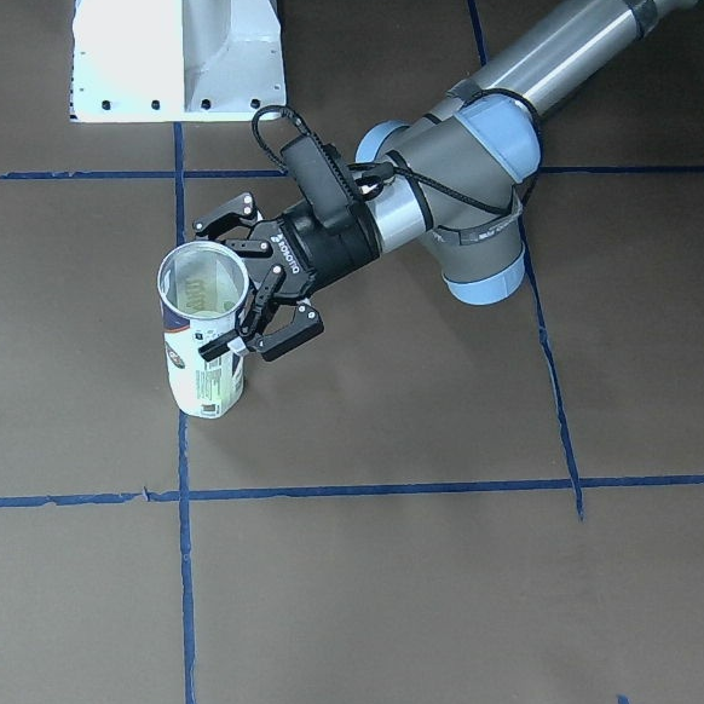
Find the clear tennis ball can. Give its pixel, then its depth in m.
(203, 286), 0.762 m
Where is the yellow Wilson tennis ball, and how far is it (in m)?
(197, 292), 0.765 m
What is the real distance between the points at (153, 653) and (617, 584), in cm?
45.5
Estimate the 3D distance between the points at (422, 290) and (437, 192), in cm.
27.3
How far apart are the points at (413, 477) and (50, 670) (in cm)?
39.8
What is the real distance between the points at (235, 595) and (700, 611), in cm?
45.3
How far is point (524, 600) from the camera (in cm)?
80.8
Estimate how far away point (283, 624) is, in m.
0.79
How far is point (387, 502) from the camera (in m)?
0.84
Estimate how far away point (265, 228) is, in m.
0.72
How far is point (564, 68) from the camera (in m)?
0.81
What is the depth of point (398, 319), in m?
0.93
